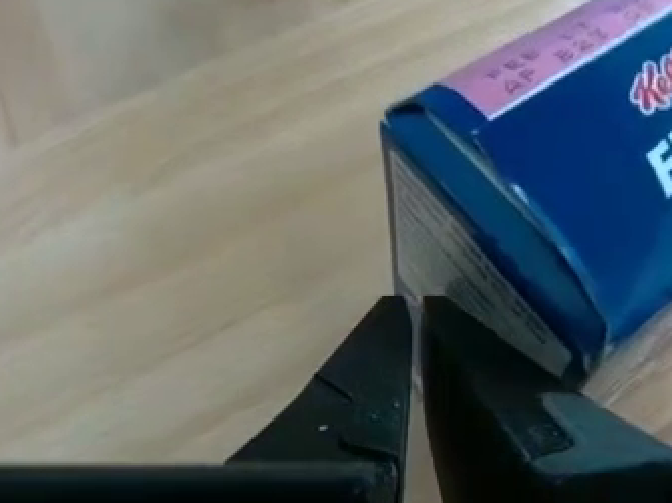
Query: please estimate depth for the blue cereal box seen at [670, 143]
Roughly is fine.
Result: roughly 8 centimeters
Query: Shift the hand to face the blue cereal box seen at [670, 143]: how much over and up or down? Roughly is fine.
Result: right by 3 centimeters; up by 4 centimeters
